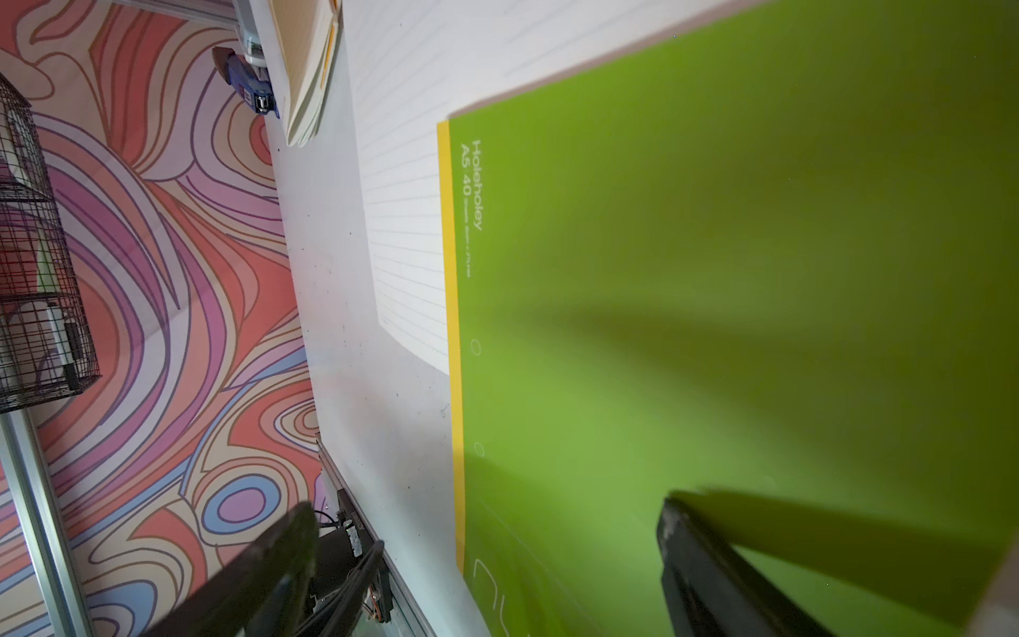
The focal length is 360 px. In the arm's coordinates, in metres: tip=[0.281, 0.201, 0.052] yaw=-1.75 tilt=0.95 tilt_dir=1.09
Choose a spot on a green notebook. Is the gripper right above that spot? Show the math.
Green notebook: pixel (730, 220)
Going straight down, the gripper lands at: (592, 465)
Gap right in the picture ≈ 0.033 m
Gap up in the picture ≈ 0.073 m
Picture right, in the arm's axes = (cos(yaw), sin(yaw)) = (cos(-1.75), sin(-1.75)) = (-0.178, -0.984)
Picture up, in the arm's axes = (-sin(yaw), cos(yaw)) = (0.984, -0.178)
Move = gap right * picture right + gap up * picture up = 0.033 * (-0.178, -0.984) + 0.073 * (0.984, -0.178) = (0.066, -0.045) m
Goal = tip + move = (0.281, 0.201) + (0.066, -0.045) = (0.347, 0.156) m
Length of the move = sqrt(0.066^2 + (-0.045)^2) = 0.080 m
Lined up (within 0.02 m)? 0.080 >= 0.02, so no
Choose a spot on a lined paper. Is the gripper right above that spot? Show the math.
Lined paper: pixel (437, 56)
Going straight down, the gripper lands at: (592, 465)
Gap right in the picture ≈ -0.084 m
Gap up in the picture ≈ 0.138 m
Picture right, in the arm's axes = (cos(yaw), sin(yaw)) = (cos(-1.75), sin(-1.75)) = (-0.178, -0.984)
Picture up, in the arm's axes = (-sin(yaw), cos(yaw)) = (0.984, -0.178)
Move = gap right * picture right + gap up * picture up = -0.084 * (-0.178, -0.984) + 0.138 * (0.984, -0.178) = (0.151, 0.058) m
Goal = tip + move = (0.281, 0.201) + (0.151, 0.058) = (0.432, 0.259) m
Length of the move = sqrt(0.151^2 + 0.058^2) = 0.162 m
Lined up (within 0.02 m)? 0.162 >= 0.02, so no
